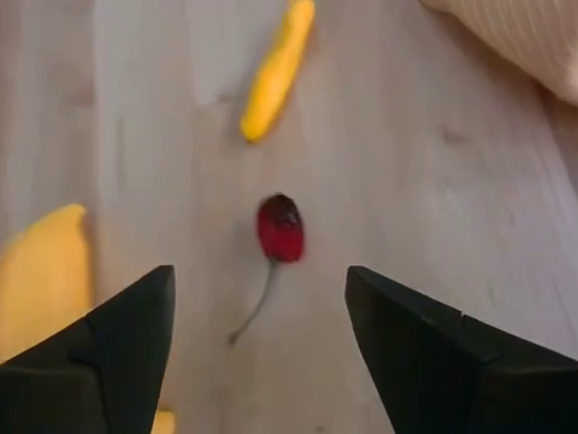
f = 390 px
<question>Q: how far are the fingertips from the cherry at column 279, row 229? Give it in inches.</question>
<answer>roughly 1.1 inches</answer>
